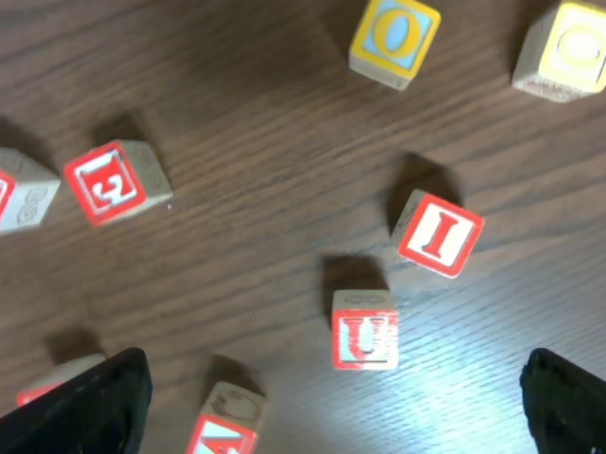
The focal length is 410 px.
Operator: What's the as-the-crow-flies distance from point (x=237, y=373) to point (x=423, y=48)?
Options: 108.7 centimetres | 18.9 centimetres | 33.9 centimetres | 60.7 centimetres
Robot: 18.9 centimetres
Operator: What is the distance between the camera and point (x=549, y=178)?
Options: 29.3 centimetres | 19.7 centimetres | 64.7 centimetres | 43.6 centimetres
Robot: 19.7 centimetres
Operator: How far do you reckon point (x=53, y=435) is from point (x=72, y=173)?
Options: 30.6 centimetres | 14.8 centimetres
Robot: 14.8 centimetres
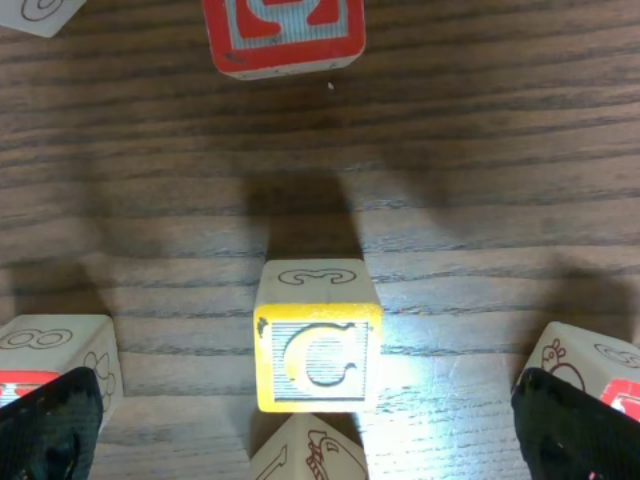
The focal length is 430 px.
Operator: What's the as-the-crow-flies distance from point (x=342, y=326) to point (x=219, y=130)?
Options: 6.1 centimetres | 3.0 centimetres
Robot: 6.1 centimetres
Operator: What is the distance between the camera and point (x=188, y=40)?
Options: 5.8 centimetres | 10.8 centimetres
Robot: 10.8 centimetres
Operator: How far do you reckon point (x=482, y=378) is from point (x=406, y=310)?
Options: 3.6 centimetres | 1.8 centimetres | 5.1 centimetres | 2.5 centimetres
Robot: 3.6 centimetres
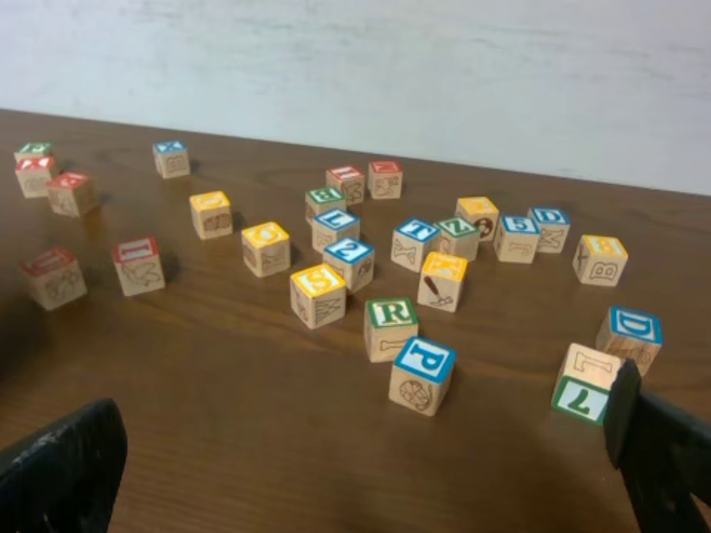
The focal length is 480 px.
Operator: What's the as-the-crow-flies distance from point (x=89, y=59) to point (x=342, y=116)?
Options: 58.3 centimetres | 34.2 centimetres
Robot: 34.2 centimetres
Operator: What is the distance between the camera and point (x=145, y=24)?
Options: 58.2 centimetres | 33.8 centimetres
Robot: 58.2 centimetres
Operator: How far do you reckon point (x=145, y=24) is from point (x=489, y=190)?
Options: 21.6 centimetres | 207.7 centimetres | 97.6 centimetres | 45.9 centimetres
Robot: 45.9 centimetres
